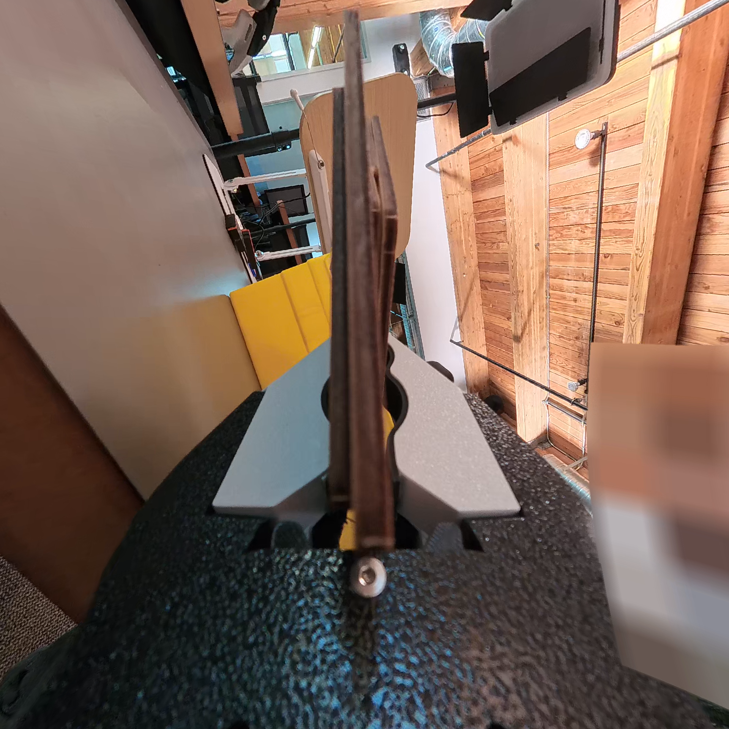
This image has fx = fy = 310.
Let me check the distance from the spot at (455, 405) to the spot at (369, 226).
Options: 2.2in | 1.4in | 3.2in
2.2in
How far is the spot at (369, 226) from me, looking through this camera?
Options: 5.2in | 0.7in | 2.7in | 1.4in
2.7in
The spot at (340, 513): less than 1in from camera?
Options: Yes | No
No
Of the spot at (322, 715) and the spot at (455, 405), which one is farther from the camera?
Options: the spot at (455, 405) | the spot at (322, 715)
the spot at (455, 405)
